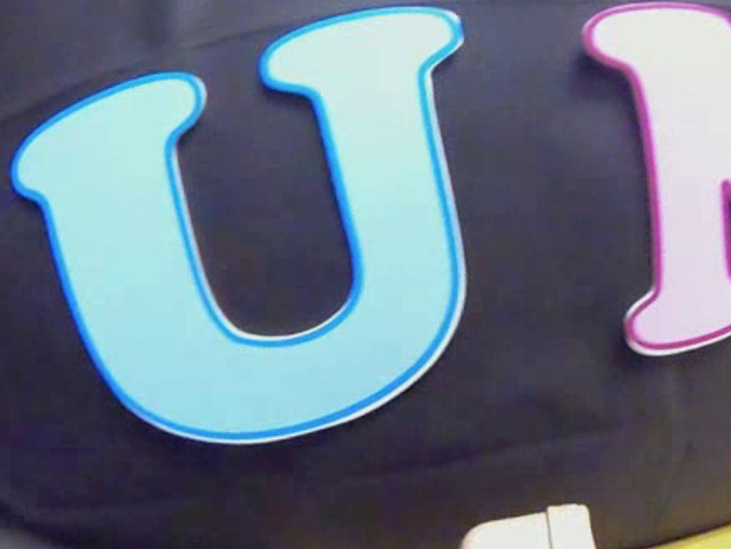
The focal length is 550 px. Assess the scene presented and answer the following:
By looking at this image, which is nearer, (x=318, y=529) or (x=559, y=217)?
(x=559, y=217)

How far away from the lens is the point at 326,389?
0.37 metres

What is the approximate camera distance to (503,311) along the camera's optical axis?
35.8cm

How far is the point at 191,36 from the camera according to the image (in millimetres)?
347

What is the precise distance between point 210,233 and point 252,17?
6.80 inches

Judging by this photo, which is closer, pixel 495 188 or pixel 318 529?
pixel 495 188

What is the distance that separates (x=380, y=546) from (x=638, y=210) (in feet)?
1.34

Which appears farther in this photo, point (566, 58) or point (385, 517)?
point (385, 517)

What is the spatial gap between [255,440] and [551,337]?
0.23 meters

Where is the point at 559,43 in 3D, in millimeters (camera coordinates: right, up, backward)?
(115, 186, -326)

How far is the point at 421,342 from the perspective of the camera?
359 millimetres

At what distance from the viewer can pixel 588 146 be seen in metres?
0.33

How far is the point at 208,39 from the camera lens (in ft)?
1.14

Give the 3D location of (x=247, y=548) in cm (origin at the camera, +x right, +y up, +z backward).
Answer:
(-13.8, -28.6, -46.4)

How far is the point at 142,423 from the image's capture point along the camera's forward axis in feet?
1.30

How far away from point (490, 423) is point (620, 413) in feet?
0.35

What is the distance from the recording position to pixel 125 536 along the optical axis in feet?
1.50

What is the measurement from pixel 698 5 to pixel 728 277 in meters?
0.25

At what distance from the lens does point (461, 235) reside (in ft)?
1.14

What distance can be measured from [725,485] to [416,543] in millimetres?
319

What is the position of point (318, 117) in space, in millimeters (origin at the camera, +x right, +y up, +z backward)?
(-37, 115, -342)
